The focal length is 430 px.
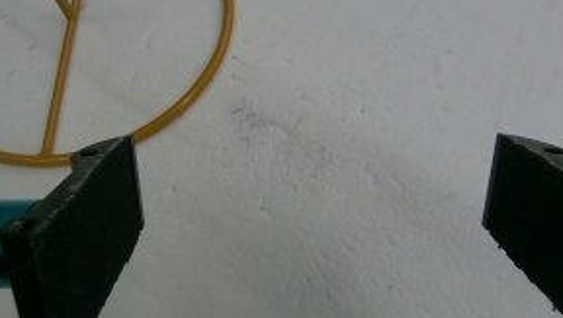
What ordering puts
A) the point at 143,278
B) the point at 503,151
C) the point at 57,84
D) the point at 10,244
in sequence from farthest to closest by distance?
1. the point at 57,84
2. the point at 143,278
3. the point at 503,151
4. the point at 10,244

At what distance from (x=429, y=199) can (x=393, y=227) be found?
0.019 m

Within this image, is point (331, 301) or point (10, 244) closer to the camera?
point (10, 244)

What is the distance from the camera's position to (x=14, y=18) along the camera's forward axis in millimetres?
198

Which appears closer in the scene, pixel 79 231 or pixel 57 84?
pixel 79 231

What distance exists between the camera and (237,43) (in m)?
0.200

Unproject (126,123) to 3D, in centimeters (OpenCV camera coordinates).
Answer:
(-6.9, -1.6, 18.4)

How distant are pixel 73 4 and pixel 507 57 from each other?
0.699ft

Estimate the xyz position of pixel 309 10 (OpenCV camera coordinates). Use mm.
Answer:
(14, -75, 209)

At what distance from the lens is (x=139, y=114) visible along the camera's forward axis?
186 mm

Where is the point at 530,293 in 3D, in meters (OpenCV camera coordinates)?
(0.095, 0.051, 0.167)

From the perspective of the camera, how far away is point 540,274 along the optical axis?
0.088 m

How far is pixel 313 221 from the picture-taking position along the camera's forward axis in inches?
6.80

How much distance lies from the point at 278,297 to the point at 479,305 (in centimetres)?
7.6

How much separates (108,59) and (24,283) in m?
0.153

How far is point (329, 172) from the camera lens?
7.09 inches

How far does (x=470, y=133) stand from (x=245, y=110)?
10.0 centimetres

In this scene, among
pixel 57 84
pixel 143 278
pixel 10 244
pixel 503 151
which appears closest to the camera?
pixel 10 244

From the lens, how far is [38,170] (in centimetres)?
17.4

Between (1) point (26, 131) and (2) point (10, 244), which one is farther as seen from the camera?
(1) point (26, 131)

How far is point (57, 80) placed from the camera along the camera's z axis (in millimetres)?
187

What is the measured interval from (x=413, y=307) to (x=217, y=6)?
0.161 meters

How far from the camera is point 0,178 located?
0.564ft
